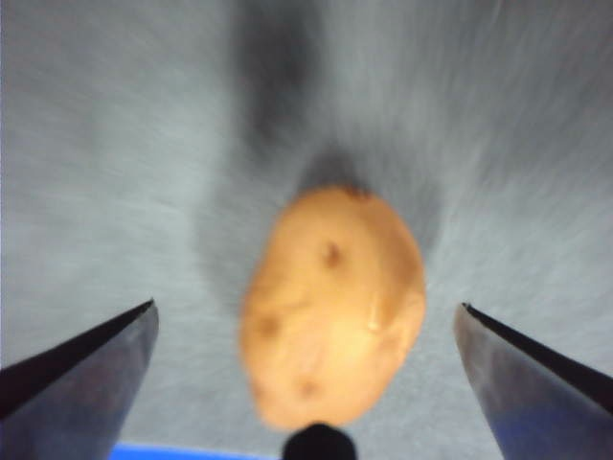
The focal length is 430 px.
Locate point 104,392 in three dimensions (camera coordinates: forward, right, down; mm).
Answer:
(98, -47, 37)

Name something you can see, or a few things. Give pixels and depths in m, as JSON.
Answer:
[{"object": "potato", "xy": [331, 306], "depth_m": 0.147}]

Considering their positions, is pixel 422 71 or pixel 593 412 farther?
pixel 422 71

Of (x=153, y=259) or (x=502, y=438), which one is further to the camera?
(x=153, y=259)

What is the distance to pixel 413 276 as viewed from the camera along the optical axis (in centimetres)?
15.7

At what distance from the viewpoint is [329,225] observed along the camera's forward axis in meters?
0.156

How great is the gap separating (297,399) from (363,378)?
0.081 feet

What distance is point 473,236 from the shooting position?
19.6cm

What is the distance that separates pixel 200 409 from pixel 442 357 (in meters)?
0.130

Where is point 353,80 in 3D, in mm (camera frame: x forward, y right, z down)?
(175, 16, -60)

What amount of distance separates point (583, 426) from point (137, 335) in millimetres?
101

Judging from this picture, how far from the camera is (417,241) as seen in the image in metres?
0.198

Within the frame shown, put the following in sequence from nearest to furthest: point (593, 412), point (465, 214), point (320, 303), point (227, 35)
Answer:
point (593, 412) → point (320, 303) → point (227, 35) → point (465, 214)

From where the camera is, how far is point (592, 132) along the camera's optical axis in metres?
0.179

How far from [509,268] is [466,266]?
19 mm

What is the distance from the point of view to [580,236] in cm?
19.4

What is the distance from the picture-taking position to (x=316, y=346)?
0.147m

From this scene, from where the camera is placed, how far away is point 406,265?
0.156 m
